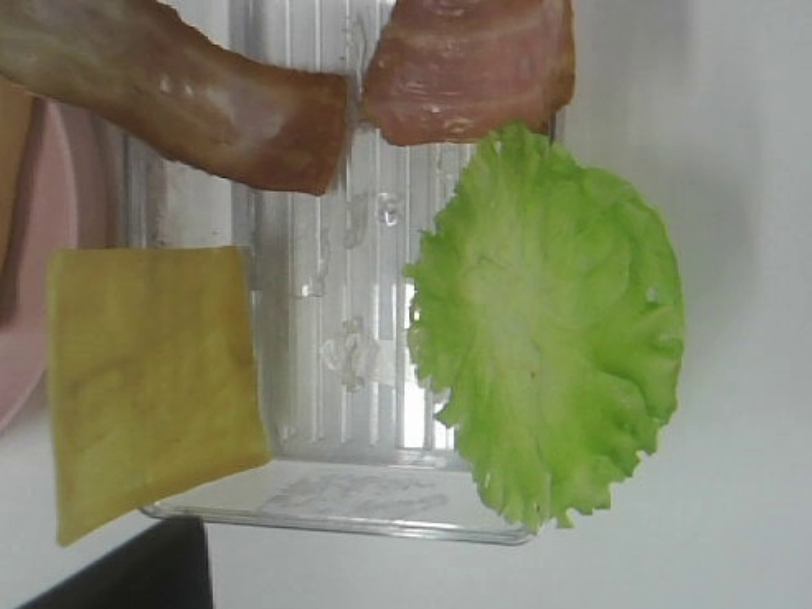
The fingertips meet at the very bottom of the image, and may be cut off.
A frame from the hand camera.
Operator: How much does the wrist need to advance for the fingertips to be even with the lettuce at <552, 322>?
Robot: about 4.6 inches
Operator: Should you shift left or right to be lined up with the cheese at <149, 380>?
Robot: left
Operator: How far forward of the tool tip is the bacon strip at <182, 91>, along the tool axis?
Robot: about 7.0 inches
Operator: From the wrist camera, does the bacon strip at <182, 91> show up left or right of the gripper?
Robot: left
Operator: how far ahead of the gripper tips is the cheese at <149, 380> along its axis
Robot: about 5.4 inches
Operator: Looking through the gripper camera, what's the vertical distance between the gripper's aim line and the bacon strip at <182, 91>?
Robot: up: 2.3 inches
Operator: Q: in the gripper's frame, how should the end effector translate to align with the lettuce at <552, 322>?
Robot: right: 0.4 inches and up: 0.1 inches
